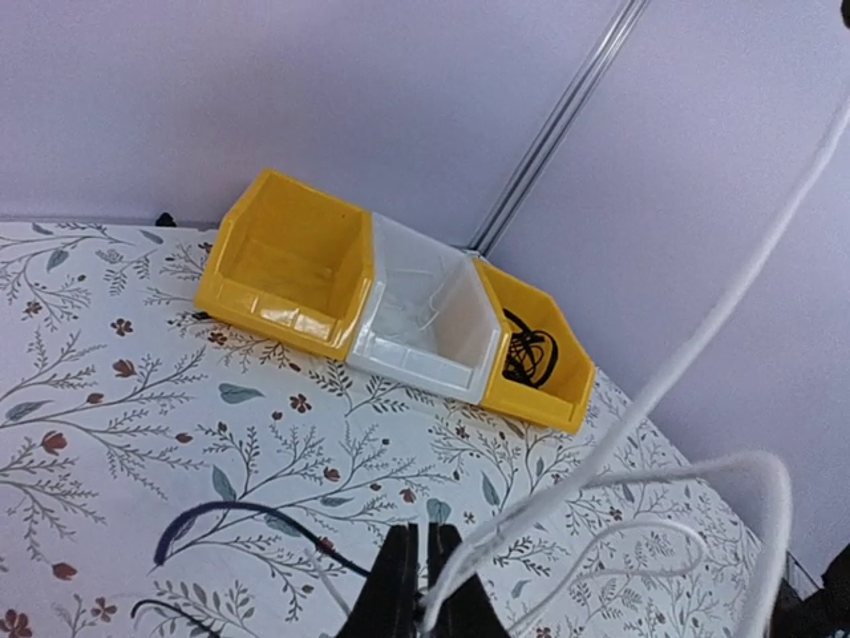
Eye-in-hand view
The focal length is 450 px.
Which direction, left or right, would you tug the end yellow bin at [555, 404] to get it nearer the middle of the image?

left

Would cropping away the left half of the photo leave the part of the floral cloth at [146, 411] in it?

no

